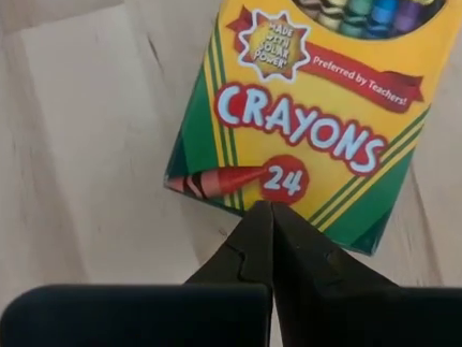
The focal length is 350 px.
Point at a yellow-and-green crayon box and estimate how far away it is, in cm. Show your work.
Location: (314, 99)
Edges: (211, 36), (424, 116)
Size in pixels = √((424 − 211)² + (116 − 36)²) = 228 px
Actual size ≈ 7.3 cm
Distance from the camera = focal length × actual size ÷ size in pixels = 350 × 7.3 ÷ 228 = 11.2 cm
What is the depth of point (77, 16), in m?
0.12
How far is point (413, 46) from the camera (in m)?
0.11
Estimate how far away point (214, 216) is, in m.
0.13
